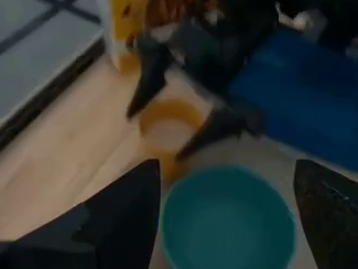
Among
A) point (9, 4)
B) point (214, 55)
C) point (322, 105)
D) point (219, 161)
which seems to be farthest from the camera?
point (9, 4)

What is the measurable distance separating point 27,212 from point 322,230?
0.439m

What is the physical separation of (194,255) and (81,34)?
5.926ft

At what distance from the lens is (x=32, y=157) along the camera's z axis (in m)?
0.506

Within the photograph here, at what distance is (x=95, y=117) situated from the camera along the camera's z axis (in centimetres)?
55.5

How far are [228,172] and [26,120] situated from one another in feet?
1.019

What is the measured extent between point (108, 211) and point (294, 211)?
44.9 centimetres

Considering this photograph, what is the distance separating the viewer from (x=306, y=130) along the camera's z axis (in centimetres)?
50.5

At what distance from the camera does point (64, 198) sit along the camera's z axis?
0.472 meters

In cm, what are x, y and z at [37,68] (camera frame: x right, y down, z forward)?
(-71.0, -33.7, 181.9)

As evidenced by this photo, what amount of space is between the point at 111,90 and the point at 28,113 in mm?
130

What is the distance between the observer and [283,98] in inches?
23.62

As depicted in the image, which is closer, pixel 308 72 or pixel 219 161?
pixel 219 161

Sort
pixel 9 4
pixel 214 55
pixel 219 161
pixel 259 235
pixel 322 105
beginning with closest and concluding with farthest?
pixel 214 55, pixel 259 235, pixel 219 161, pixel 322 105, pixel 9 4

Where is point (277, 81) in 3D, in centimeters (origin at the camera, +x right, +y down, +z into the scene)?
(17.7, -9.6, 62.3)

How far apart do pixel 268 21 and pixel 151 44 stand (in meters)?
0.136

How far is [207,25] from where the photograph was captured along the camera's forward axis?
349mm

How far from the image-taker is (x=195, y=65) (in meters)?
0.388

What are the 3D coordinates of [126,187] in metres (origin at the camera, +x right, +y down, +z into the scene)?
(-0.012, 0.012, 0.086)

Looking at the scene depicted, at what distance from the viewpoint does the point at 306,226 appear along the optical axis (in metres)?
0.097

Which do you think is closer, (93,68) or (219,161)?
(219,161)

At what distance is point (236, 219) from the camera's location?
0.451m

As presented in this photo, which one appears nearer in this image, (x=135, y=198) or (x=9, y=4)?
(x=135, y=198)
